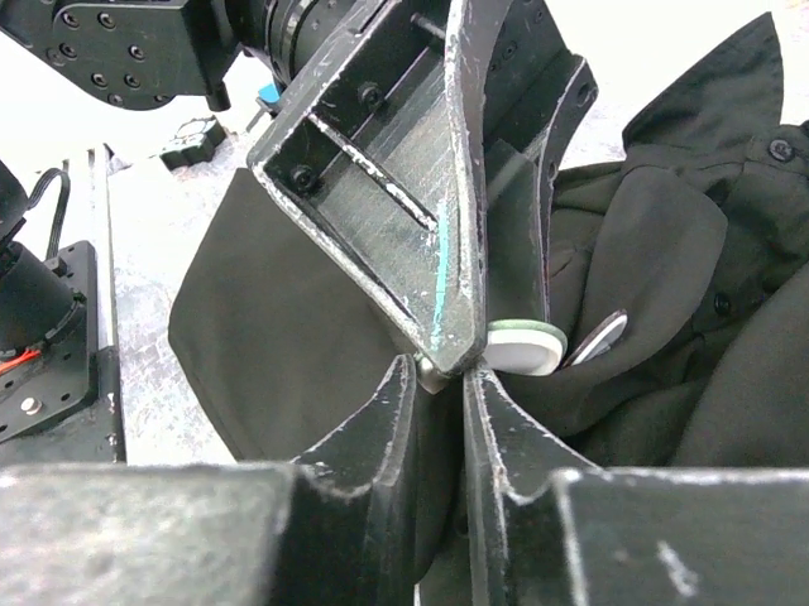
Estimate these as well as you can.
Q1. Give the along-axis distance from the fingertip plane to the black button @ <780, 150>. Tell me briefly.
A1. 15.2 centimetres along the approach axis.

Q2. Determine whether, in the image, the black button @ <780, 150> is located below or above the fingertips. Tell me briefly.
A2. In the image, the black button @ <780, 150> is above the fingertips.

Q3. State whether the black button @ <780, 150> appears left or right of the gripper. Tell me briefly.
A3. Right.

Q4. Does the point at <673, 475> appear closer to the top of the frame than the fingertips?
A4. No.

